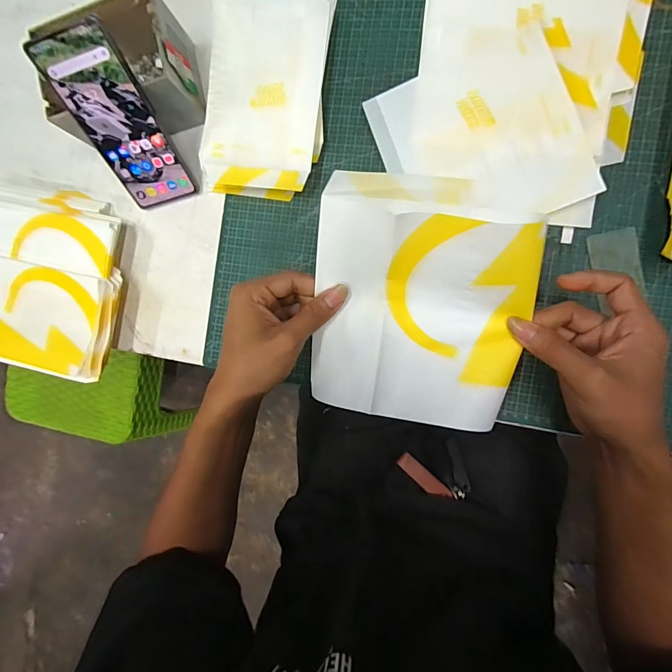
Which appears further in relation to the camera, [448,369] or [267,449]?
[267,449]

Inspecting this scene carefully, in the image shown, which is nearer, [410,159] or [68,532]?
[410,159]

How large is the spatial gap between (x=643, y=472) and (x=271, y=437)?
3.277 feet

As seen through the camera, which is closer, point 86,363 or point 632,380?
point 632,380

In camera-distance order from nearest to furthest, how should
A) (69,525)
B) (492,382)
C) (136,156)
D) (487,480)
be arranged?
1. (492,382)
2. (136,156)
3. (487,480)
4. (69,525)

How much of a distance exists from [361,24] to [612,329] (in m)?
0.39

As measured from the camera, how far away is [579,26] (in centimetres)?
35.6

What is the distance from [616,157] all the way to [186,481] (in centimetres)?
49.1

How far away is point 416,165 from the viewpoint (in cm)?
38.4

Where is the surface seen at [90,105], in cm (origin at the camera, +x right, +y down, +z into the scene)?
(-23.5, -22.0, 37.0)

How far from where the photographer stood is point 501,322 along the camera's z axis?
30.2 cm

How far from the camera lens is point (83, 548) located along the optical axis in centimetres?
142.0

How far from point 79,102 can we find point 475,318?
1.358ft

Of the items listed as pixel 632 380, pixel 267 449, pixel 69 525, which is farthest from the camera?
pixel 69 525

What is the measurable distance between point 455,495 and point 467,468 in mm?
37

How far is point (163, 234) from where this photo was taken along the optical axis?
45.6cm

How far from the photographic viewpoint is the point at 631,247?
362 mm

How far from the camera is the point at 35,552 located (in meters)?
1.43

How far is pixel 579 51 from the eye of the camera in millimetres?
357

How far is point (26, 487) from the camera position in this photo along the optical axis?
1389mm

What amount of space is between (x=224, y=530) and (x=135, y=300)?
0.28 metres

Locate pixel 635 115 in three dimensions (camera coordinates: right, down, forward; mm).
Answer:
(281, -207, 363)

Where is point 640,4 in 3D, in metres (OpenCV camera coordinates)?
(0.272, -0.297, 0.346)
